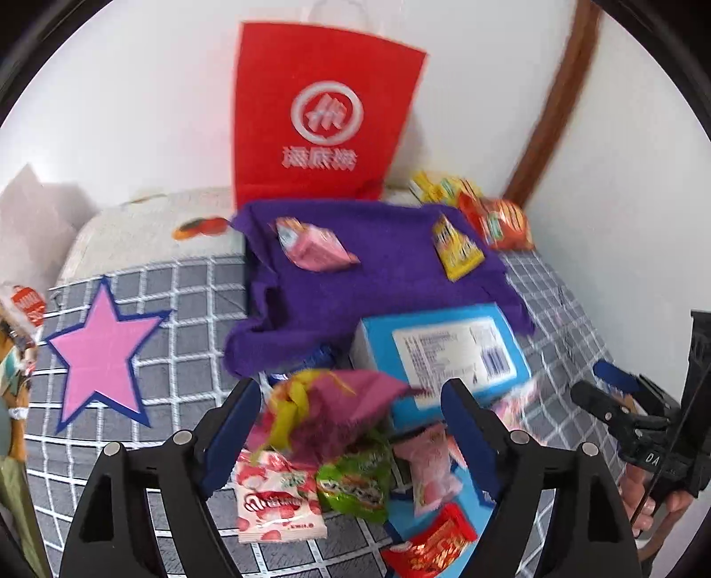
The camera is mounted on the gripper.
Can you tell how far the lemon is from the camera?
No lemon in view, so I can't say.
